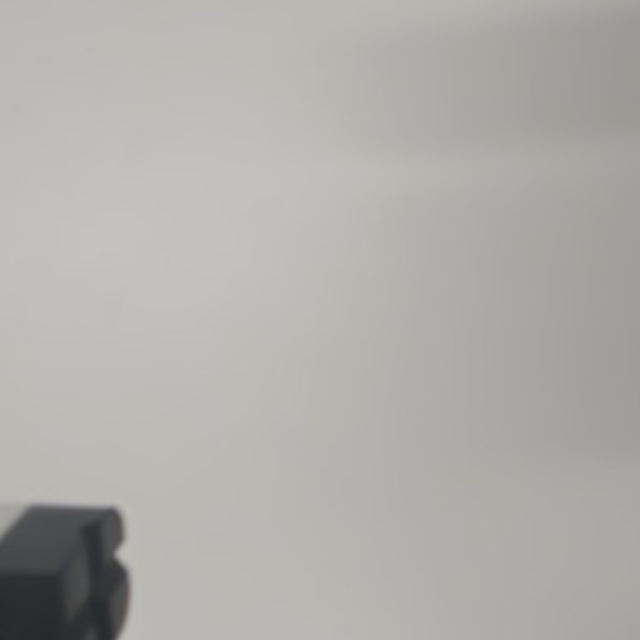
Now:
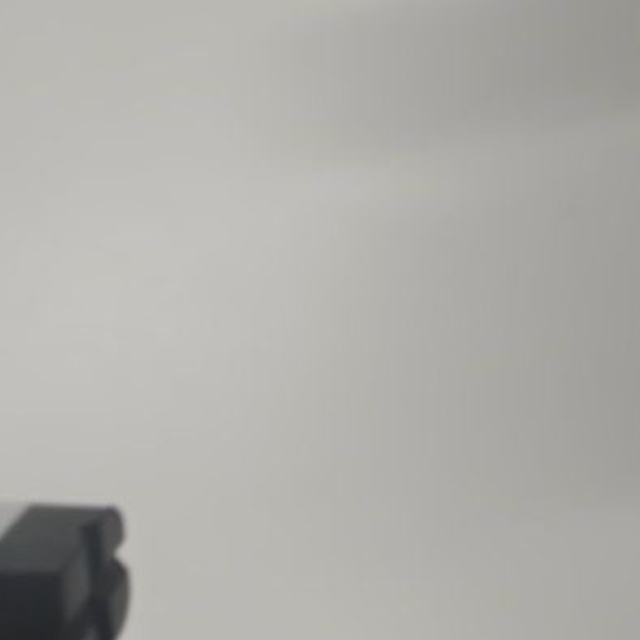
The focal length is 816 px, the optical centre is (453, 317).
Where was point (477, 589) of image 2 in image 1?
[562, 508]
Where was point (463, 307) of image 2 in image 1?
[603, 270]
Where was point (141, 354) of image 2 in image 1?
[330, 264]
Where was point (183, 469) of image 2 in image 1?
[341, 366]
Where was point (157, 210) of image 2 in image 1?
[373, 147]
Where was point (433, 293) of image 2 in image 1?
[582, 254]
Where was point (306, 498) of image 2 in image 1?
[438, 408]
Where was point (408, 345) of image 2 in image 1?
[551, 293]
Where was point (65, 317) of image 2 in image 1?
[275, 222]
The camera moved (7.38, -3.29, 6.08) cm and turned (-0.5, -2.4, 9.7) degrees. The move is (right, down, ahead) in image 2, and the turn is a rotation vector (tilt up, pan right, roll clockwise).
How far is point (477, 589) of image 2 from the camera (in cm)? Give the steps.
In image 1: (562, 508)
Lens distortion: small
Corrected for the turn = (562, 508) rotated by (0.5, 2.4, -9.7) degrees = (627, 478)
Parallax in x = 627 − 477 = 150 px
Pixels from centre = 627 − 453 = 174 px
Depth = (focal length × move right − pixels from centre × move ahead) ÷ parallax = (816 × 7.38 − 174 × 6.08) ÷ 150 = (6022.08 − 1057.92) ÷ 150 = 4964.16 ÷ 150 = 33.1 cm
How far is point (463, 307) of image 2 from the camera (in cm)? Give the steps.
In image 1: (603, 270)
Lens distortion: small
Corrected for the turn = (603, 270) rotated by (0.5, 2.4, -9.7) degrees = (628, 235)
Parallax in x = 628 − 463 = 165 px
Pixels from centre = 628 − 453 = 175 px
Depth = (focal length × move right − pixels from centre × move ahead) ÷ parallax = (816 × 7.38 − 175 × 6.08) ÷ 165 = (6022.08 − 1064) ÷ 165 = 4958.08 ÷ 165 = 30.0 cm
